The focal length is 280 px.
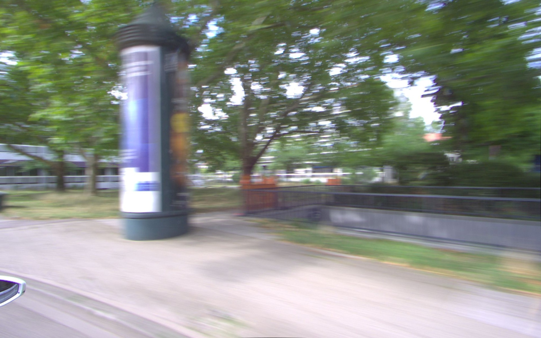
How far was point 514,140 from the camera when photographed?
18.7 meters

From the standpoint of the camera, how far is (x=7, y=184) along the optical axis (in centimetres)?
3260

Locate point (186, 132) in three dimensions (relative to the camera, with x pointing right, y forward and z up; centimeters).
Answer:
(-197, 646, 93)

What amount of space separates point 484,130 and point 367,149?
12364mm

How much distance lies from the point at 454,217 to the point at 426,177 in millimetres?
2108

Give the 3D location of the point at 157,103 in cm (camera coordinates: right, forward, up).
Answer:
(-242, 591, 146)

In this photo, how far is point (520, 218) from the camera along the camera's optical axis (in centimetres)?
793

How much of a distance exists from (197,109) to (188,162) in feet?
7.85

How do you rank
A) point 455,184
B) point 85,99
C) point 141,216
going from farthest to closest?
point 455,184 > point 85,99 > point 141,216

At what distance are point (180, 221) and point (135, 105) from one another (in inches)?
102

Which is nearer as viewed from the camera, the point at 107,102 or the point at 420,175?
the point at 107,102

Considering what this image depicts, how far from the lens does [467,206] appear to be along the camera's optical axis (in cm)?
945

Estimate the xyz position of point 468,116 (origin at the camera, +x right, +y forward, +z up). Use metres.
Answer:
(9.41, 13.15, 2.64)

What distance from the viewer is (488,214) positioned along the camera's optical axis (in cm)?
843

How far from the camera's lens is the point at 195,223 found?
7927 mm

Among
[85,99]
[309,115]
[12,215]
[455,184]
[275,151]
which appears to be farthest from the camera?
[275,151]

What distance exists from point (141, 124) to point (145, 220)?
1.95 metres

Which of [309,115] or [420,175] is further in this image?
[309,115]

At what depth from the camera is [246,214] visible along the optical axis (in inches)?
363

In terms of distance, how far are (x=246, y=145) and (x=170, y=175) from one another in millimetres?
13350

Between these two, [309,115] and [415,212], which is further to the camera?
[309,115]

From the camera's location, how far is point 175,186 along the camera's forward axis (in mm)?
6056

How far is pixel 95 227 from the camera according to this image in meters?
7.34
